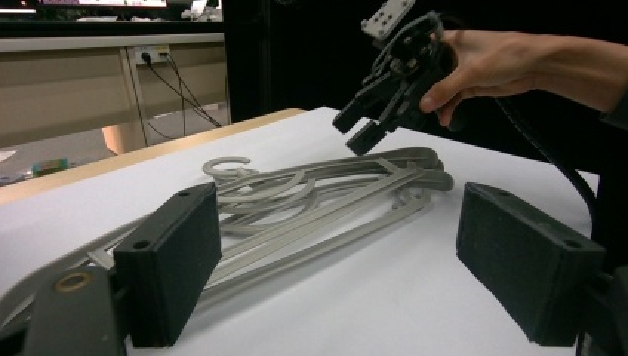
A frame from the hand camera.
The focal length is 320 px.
From where the picture was taken, the surface at [190, 95] is about 5.9 feet away.
Measured from the camera, the closer of the surface at [362, 284] and the surface at [289, 106] is the surface at [362, 284].
The range from the camera to the surface at [588, 92] is 1.0 feet.
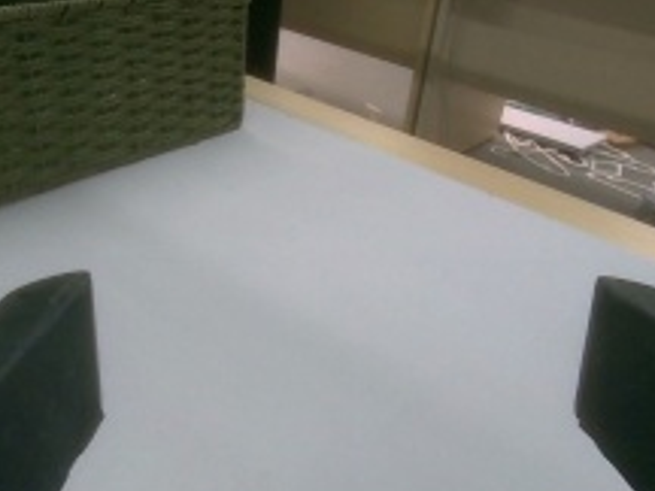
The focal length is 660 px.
From where the picture was taken, the surface at [59, 46] is about 1.3 feet away.
Measured from the camera, the closer of the surface at [498, 77] and the surface at [344, 453] is the surface at [344, 453].
The range from the camera to the surface at [37, 250] is 1.2 feet.
